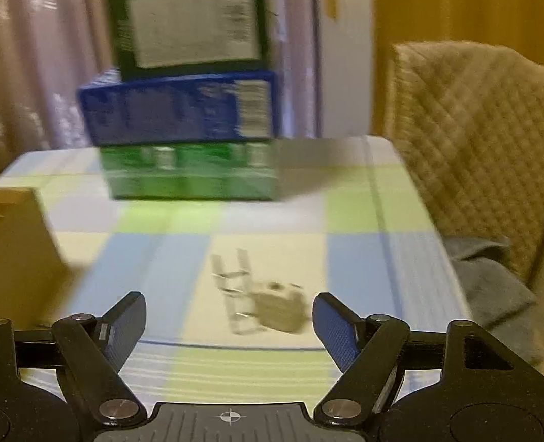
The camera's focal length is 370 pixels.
What is the true 3D distance from the surface at <22, 176> to the surface at <293, 152>?
Roughly 54.7 centimeters in a straight line.

What is the distance between the camera and the surface at <156, 351>?
34.7 centimeters from the camera.

What's the distance to the surface at <98, 23> from the camera position?
Estimated at 122.9 centimeters.

Please verify whether the lens is less than 200 centimeters from the surface at <22, 176>. True or false?
true

Could you check which is nearer to the camera, the surface at <293, 152> or the surface at <14, 306>?
Pretty sure it's the surface at <14, 306>.

